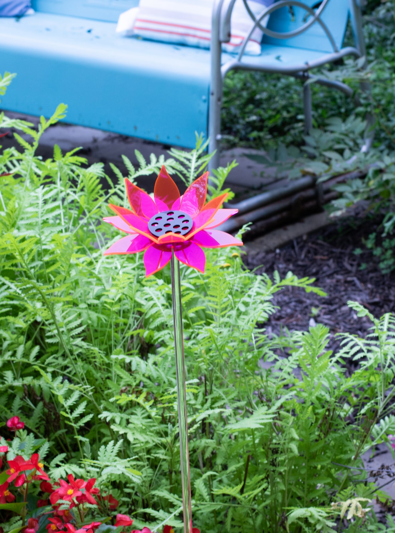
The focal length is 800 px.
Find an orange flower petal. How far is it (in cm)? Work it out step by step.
Location: (195, 196)
Edge pixels: (187, 213), (206, 172)
Apparent span = sqrt((206 - 187)^2 + (213 - 172)^2) = 45 px
Actual span ≈ 6.0 cm
Distance from the camera = focal length * actual span / apparent span = 800 * 6.0 / 45 = 106.7 cm
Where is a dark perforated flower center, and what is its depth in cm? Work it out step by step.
Location: (170, 223)
Edge pixels: (148, 224), (192, 222)
Apparent span = sqrt((192 - 148)^2 + (224 - 222)^2) = 44 px
Actual span ≈ 5.4 cm
Distance from the camera = focal length * actual span / apparent span = 800 * 5.4 / 44 = 98.2 cm
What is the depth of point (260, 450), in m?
1.404
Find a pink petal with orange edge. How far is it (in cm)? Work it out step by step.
Location: (215, 239)
Edge pixels: (192, 237), (242, 242)
Apparent span = sqrt((242 - 192)^2 + (242 - 237)^2) = 50 px
Actual span ≈ 6.1 cm
Distance from the camera = focal length * actual span / apparent span = 800 * 6.1 / 50 = 97.6 cm
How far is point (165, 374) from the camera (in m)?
1.445
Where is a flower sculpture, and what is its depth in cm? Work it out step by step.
Location: (171, 224)
Edge pixels: (106, 221), (236, 212)
Apparent span = sqrt((236 - 106)^2 + (221 - 212)^2) = 130 px
Actual span ≈ 15.9 cm
Distance from the camera = focal length * actual span / apparent span = 800 * 15.9 / 130 = 97.8 cm
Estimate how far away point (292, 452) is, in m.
1.334
